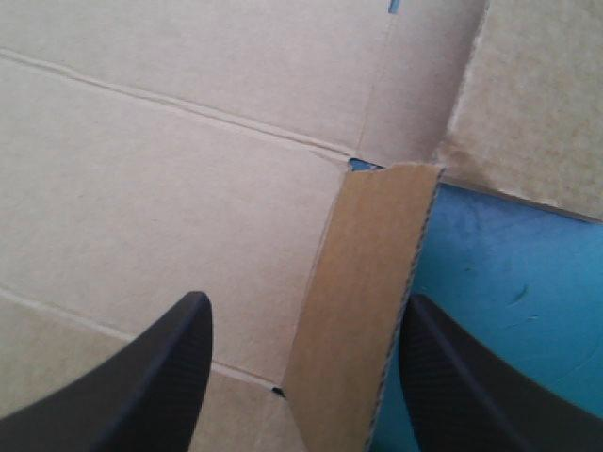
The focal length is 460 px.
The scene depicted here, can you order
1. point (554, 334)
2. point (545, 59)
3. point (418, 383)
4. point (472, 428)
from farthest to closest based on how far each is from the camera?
1. point (554, 334)
2. point (545, 59)
3. point (418, 383)
4. point (472, 428)

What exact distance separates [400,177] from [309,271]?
7.9 cm

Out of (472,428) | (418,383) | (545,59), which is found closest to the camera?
(472,428)

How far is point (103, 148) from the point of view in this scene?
0.213 meters

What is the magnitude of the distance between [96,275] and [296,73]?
0.128 metres

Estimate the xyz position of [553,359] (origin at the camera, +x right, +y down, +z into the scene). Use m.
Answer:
(0.100, 0.062, 0.186)

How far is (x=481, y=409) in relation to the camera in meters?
0.072

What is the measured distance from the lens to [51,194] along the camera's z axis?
0.218 metres

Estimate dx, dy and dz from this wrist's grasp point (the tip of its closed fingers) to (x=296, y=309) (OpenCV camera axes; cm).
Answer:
(-0.3, 1.3, 7.9)

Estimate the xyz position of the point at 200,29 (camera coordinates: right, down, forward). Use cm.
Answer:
(-4.4, -7.6, 20.4)

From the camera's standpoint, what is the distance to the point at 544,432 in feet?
0.212

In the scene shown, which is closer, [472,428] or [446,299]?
[472,428]

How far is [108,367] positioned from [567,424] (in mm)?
74

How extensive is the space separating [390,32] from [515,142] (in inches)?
3.25

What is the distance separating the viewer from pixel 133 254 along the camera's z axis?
0.695 ft

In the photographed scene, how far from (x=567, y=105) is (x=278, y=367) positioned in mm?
148

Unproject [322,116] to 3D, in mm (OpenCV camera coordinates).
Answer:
(9, -37, 197)

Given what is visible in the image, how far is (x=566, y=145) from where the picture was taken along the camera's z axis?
5.66 inches

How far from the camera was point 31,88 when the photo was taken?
8.59 inches

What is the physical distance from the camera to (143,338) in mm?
93

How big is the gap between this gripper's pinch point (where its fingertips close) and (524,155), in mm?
79

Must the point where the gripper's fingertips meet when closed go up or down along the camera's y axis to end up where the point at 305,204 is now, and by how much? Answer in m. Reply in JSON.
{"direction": "up", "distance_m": 0.032}

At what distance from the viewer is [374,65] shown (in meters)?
0.193

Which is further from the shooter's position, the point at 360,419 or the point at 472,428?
the point at 360,419

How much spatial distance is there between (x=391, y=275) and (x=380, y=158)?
0.083m

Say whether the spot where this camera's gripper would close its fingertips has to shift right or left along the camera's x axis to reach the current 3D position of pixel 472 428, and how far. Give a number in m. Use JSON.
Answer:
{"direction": "right", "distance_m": 0.026}

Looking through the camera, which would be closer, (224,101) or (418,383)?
(418,383)
